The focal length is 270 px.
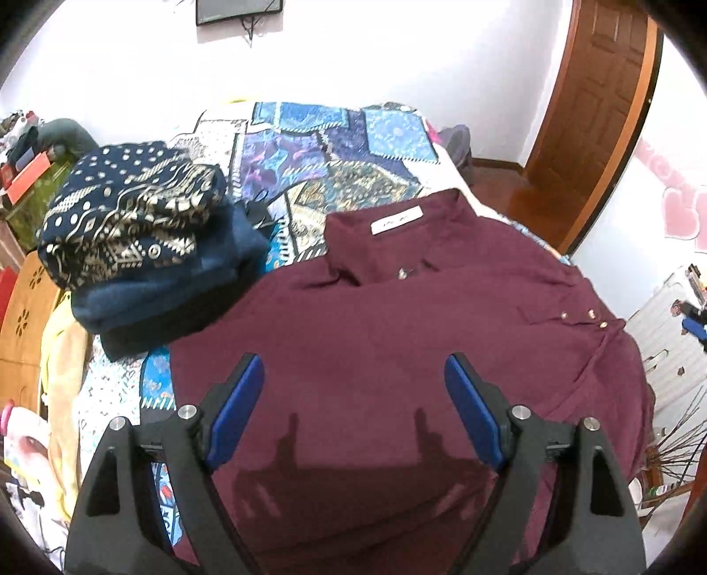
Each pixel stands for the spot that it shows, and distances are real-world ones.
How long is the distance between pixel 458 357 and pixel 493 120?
2.034 metres

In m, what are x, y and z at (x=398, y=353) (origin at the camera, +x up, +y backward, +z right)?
(-0.055, -0.216, 0.036)

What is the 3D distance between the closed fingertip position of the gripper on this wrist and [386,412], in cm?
8.4

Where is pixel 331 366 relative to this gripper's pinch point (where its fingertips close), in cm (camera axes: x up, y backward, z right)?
(-3.2, -8.7, -1.9)

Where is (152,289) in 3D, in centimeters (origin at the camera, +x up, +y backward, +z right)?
(-0.4, -20.9, -19.4)

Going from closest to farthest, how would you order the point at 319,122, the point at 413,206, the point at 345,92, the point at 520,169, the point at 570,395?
the point at 570,395 → the point at 413,206 → the point at 319,122 → the point at 345,92 → the point at 520,169

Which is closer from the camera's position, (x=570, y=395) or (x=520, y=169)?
(x=570, y=395)

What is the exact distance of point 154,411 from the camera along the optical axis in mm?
229

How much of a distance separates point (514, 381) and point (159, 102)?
1605 millimetres

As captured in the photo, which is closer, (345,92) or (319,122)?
(319,122)

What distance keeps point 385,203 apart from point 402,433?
274mm

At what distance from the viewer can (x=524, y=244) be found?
11.93 inches

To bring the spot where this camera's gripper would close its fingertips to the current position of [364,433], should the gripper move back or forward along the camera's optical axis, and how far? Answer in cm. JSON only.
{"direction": "forward", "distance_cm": 4.6}

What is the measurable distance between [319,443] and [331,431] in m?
0.013

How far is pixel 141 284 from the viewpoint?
0.201 metres

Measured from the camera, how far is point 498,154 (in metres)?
1.716

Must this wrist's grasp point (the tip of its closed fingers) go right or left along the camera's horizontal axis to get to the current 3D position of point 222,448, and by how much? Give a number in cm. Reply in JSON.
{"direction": "left", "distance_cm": 4.0}

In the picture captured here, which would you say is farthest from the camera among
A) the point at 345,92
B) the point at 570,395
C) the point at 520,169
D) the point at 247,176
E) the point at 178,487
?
the point at 520,169

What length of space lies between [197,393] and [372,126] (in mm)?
678

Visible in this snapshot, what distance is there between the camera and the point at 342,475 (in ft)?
0.505

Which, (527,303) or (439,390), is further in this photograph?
(527,303)

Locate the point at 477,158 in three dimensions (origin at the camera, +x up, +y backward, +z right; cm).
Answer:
(94.2, -171.6, 91.4)

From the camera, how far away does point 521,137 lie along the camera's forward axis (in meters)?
1.619

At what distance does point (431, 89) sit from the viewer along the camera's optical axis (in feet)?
4.032

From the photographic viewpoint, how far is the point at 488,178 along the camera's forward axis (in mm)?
1649

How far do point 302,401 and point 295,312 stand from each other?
8.9cm

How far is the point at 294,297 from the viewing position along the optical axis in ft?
0.882
